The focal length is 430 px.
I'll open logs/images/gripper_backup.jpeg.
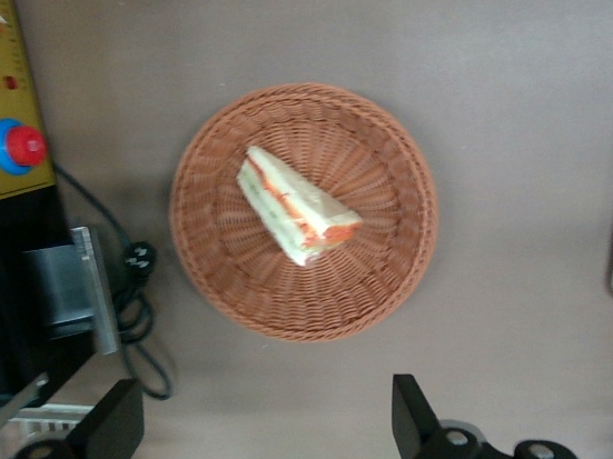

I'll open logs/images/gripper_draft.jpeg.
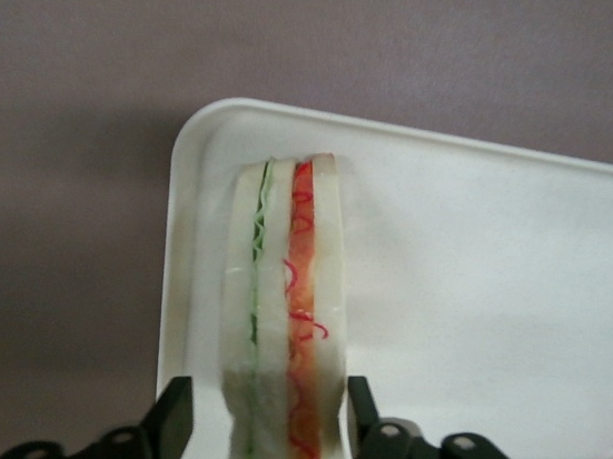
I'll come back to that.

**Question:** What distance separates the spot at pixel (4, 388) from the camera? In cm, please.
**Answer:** Its depth is about 26.3 centimeters.

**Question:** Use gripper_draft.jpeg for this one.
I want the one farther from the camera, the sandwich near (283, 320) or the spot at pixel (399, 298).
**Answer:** Probably the spot at pixel (399, 298).

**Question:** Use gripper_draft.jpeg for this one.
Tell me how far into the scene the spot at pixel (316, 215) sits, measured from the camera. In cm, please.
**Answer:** That's 18.0 centimeters.

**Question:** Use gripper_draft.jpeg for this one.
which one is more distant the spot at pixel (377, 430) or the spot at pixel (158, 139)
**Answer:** My answer is the spot at pixel (158, 139).

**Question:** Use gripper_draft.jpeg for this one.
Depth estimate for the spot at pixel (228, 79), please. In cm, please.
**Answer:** The depth is 21.1 centimeters.

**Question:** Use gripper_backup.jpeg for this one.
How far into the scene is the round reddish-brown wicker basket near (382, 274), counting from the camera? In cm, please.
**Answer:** Depth: 51.0 centimeters.

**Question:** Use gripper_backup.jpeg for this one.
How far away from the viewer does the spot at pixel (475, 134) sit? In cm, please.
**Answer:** Close to 48.7 centimeters.

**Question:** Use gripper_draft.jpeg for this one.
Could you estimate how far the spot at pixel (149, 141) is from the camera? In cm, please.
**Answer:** Around 22.1 centimeters.

